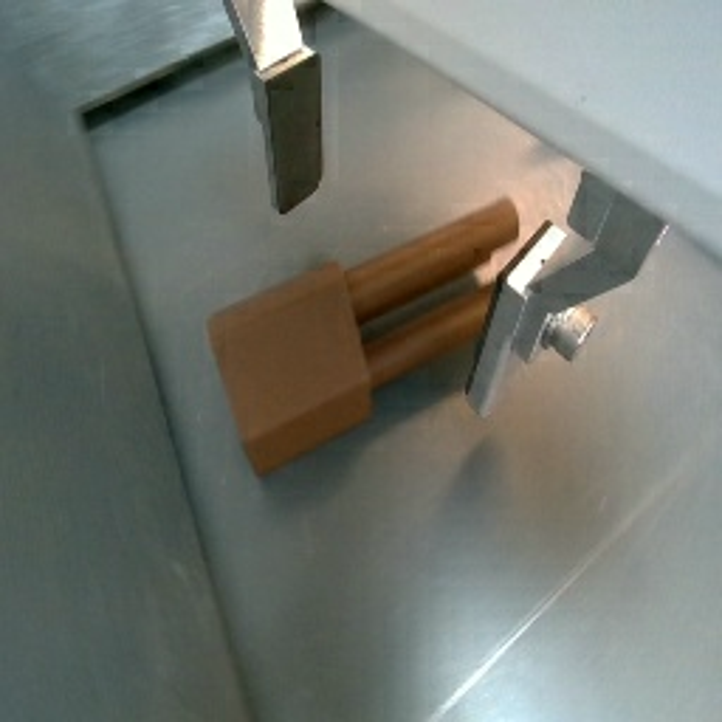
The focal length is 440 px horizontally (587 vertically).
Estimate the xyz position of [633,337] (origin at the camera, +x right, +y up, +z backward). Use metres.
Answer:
(0.102, 0.007, -0.159)

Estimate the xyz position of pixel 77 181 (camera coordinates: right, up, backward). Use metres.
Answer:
(-0.118, 0.058, -0.187)

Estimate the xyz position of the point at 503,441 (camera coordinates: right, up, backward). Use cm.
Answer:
(4.9, -1.9, -14.4)

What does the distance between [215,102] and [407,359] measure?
163mm

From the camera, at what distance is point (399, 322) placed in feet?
0.542

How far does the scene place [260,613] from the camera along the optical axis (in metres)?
0.126

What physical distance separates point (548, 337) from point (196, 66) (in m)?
0.226

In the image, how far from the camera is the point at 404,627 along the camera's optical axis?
123 mm

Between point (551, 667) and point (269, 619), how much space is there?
0.077 metres

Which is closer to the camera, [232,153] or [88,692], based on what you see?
[88,692]

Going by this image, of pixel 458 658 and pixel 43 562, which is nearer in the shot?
pixel 43 562

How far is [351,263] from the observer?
18.0 cm

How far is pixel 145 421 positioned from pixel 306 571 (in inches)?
2.43

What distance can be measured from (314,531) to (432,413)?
4.9cm

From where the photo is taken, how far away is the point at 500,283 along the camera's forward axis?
109 millimetres

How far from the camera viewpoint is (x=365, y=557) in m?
0.131

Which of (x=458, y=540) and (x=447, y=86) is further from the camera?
(x=447, y=86)

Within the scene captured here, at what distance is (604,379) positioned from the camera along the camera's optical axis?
0.499 feet

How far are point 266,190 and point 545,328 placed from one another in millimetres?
138

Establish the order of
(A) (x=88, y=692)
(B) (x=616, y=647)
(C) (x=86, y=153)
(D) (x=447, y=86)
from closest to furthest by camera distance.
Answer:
(A) (x=88, y=692), (B) (x=616, y=647), (C) (x=86, y=153), (D) (x=447, y=86)

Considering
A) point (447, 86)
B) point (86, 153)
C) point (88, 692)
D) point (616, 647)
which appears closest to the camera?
point (88, 692)

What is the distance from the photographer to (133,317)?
0.535ft

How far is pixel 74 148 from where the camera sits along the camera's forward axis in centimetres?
20.0
